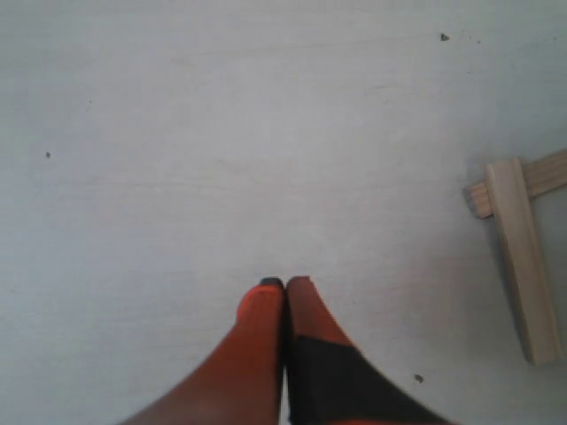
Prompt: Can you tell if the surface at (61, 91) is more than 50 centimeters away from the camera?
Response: Nope

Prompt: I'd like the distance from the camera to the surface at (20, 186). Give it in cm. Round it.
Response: 21 centimeters

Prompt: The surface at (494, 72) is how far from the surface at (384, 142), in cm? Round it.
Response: 8 centimeters

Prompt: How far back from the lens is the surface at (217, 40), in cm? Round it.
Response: 24 centimeters

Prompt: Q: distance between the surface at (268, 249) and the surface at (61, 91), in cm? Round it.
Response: 13 centimeters

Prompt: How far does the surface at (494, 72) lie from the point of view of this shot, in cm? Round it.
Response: 26 centimeters

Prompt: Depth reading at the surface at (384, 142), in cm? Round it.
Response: 24 centimeters

